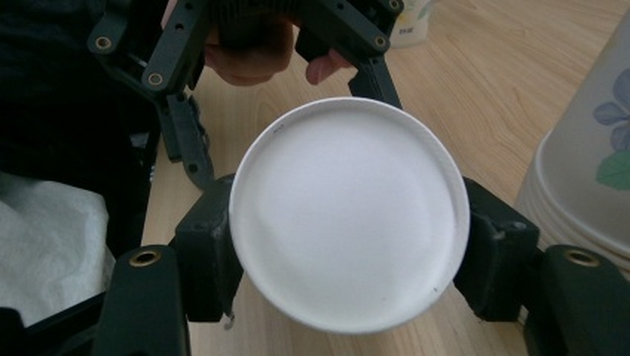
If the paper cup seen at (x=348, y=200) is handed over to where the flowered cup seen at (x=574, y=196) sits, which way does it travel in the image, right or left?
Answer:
right
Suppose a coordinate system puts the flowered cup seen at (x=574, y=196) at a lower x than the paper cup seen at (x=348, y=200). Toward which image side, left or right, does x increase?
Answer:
left
